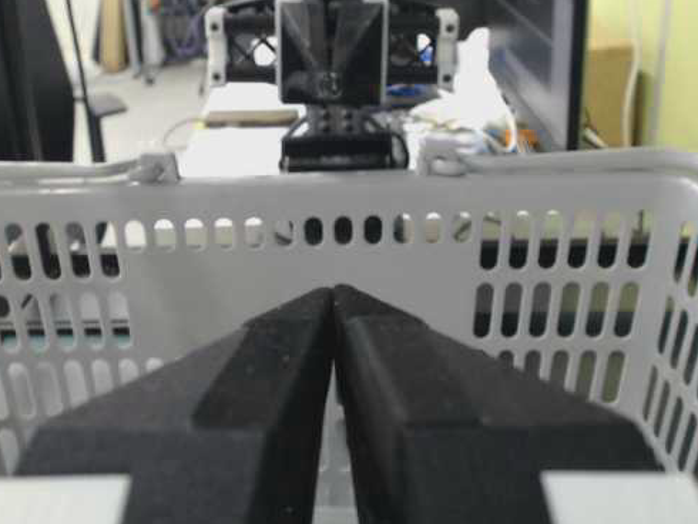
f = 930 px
[INFO] measured depth of pixel [623, 399]: 17.0 inches
[INFO] pixel [372, 59]/pixel [395, 238] closer to camera: pixel [395, 238]
[INFO] pixel [596, 158] range from camera: 15.0 inches
[INFO] pixel [611, 248] depth from viewpoint: 15.9 inches
[INFO] camera depth of pixel [10, 345]: 16.6 inches
[INFO] pixel [611, 294] camera depth: 15.9 inches
